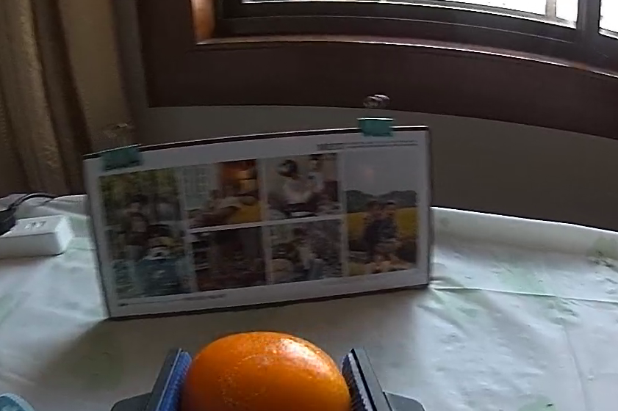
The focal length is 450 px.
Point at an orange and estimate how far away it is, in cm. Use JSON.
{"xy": [266, 401], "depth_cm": 9.5}
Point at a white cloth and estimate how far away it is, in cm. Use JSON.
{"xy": [547, 342], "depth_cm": 32.0}
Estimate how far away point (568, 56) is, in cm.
63.8
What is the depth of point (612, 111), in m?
0.585
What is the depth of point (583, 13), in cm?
60.6
